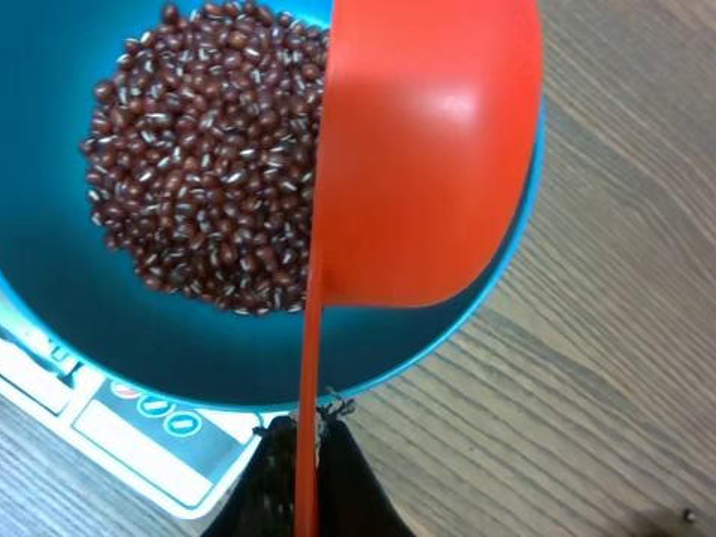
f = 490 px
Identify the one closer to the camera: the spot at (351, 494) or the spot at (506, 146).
the spot at (351, 494)
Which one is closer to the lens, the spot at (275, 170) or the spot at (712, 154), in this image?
the spot at (275, 170)
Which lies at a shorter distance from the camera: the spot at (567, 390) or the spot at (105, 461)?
the spot at (105, 461)
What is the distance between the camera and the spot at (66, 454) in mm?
215 mm
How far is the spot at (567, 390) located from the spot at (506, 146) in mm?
202 mm
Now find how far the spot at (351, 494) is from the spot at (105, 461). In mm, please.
189 mm
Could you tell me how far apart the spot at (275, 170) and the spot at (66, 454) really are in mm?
168 mm
